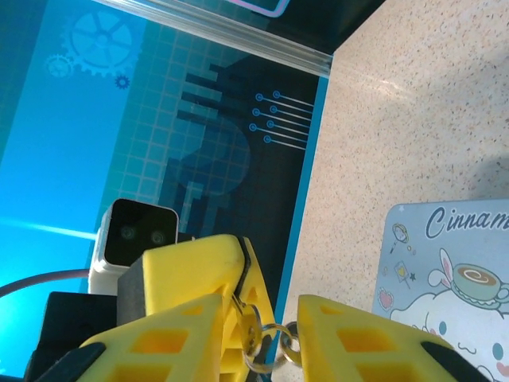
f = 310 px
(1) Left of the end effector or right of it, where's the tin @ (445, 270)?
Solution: Right
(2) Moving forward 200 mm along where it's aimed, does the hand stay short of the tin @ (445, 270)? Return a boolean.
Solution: False
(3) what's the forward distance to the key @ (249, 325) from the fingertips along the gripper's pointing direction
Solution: 12 mm
